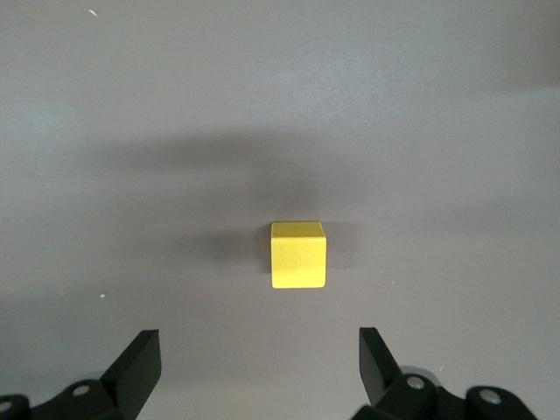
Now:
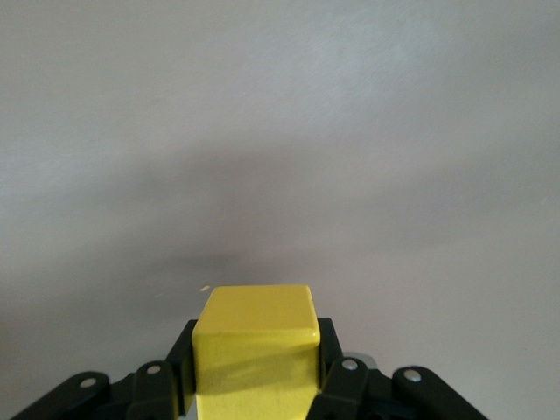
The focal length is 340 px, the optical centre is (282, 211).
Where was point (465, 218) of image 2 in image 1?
[329, 282]
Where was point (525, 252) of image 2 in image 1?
[375, 319]
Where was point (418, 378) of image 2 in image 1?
on the gripper
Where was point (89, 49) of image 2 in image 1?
[36, 80]
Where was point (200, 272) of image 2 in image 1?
[101, 280]
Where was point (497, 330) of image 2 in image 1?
[344, 377]
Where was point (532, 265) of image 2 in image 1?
[379, 331]
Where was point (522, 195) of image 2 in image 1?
[378, 273]
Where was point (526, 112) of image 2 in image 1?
[388, 209]
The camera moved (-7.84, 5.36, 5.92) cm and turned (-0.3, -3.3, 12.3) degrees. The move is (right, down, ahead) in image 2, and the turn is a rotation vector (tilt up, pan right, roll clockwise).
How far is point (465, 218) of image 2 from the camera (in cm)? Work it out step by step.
Same point in image 1: (329, 282)
Lens distortion: small
Corrected for the turn = (329, 282) rotated by (0.3, 3.3, -12.3) degrees = (363, 267)
Disparity in x = 363 - 465 = -102 px
Pixels from centre = 363 - 282 = 81 px
Depth = (focal length · move right - pixels from centre · move ahead) / disparity = (340 · (-7.84) - 81 · 5.92) / (-102) = (-2665.6 - 479.52) / (-102) = -3145.12 / (-102) = 30.8 cm
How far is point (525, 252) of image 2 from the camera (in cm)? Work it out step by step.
Same point in image 1: (375, 319)
Lens distortion: small
Corrected for the turn = (375, 319) rotated by (0.3, 3.3, -12.3) degrees = (417, 294)
Disparity in x = 417 - 525 = -108 px
Pixels from centre = 417 - 282 = 135 px
Depth = (focal length · move right - pixels from centre · move ahead) / disparity = (340 · (-7.84) - 135 · 5.92) / (-108) = (-2665.6 - 799.2) / (-108) = -3464.8 / (-108) = 32.1 cm
